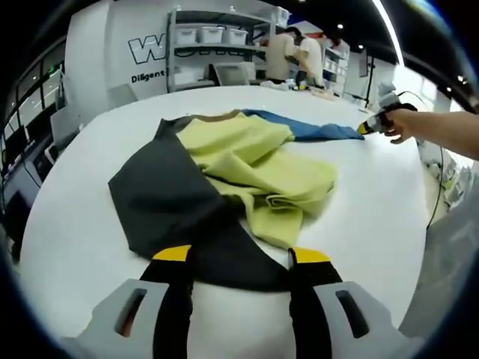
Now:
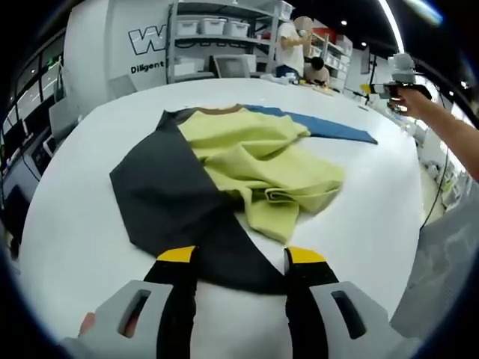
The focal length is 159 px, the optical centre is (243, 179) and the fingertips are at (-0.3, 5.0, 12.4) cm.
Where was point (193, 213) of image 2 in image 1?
[192, 220]
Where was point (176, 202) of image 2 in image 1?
[175, 209]
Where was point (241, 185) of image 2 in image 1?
[242, 191]
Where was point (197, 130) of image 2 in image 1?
[196, 137]
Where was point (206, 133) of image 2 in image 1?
[203, 140]
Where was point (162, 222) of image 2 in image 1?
[162, 229]
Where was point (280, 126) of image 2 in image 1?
[276, 131]
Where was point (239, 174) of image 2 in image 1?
[237, 180]
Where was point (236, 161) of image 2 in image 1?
[235, 167]
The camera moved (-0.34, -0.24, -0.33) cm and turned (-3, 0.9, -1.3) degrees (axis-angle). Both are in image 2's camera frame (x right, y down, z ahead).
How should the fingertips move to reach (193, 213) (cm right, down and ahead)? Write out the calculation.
Same point in image 1: (192, 220)
Lens distortion: small
With the camera's turn undone = (192, 220) rotated by (3, -0.9, 1.3) degrees = (189, 210)
Disparity in x = 189 - 193 = -4 px, too small to triangulate
Depth ≈ 13.5 cm
Right of the camera ≈ -4.4 cm
Down from the camera ≈ 3.0 cm
From the fingertips = (right, down, depth) - fingertips = (-4.4, 3.0, 13.5) - (-0.3, 5.0, 12.4) = (-4.1, -2.0, 1.1) cm
If I closed now, would that point be between the fingertips? no
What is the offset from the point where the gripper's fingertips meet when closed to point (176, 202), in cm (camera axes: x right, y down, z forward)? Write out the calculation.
Same point in image 1: (175, 209)
Lens distortion: small
With the camera's turn undone = (175, 209) rotated by (3, -0.9, 1.3) degrees = (172, 199)
Disparity in x = 172 - 176 = -4 px, too small to triangulate
Depth ≈ 14.1 cm
Right of the camera ≈ -6.3 cm
Down from the camera ≈ 2.2 cm
From the fingertips = (right, down, depth) - fingertips = (-6.3, 2.2, 14.1) - (-0.3, 5.0, 12.4) = (-6.0, -2.8, 1.7) cm
If I closed now, would that point be between the fingertips? no
